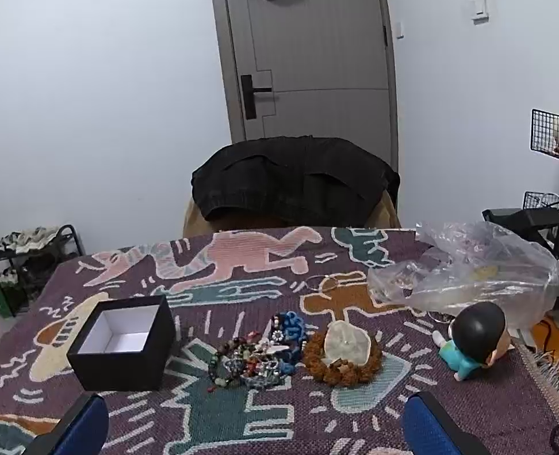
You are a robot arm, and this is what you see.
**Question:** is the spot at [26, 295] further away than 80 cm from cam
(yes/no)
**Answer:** Yes

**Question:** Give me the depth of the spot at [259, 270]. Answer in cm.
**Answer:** 60.0 cm

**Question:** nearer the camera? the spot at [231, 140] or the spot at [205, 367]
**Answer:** The spot at [205, 367]

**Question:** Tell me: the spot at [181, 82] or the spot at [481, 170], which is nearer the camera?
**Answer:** The spot at [481, 170]

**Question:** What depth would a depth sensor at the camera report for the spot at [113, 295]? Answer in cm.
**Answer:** 56.6 cm

